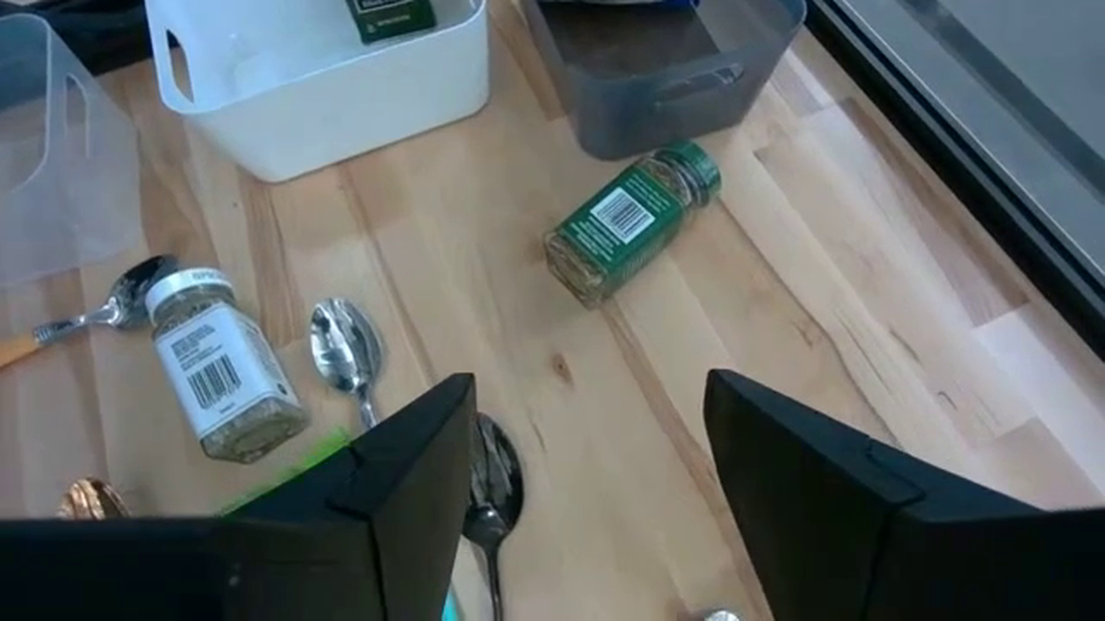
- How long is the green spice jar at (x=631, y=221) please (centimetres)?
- 11.3 centimetres
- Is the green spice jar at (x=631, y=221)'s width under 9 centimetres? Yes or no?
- yes
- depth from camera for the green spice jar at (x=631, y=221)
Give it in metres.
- 0.312 metres
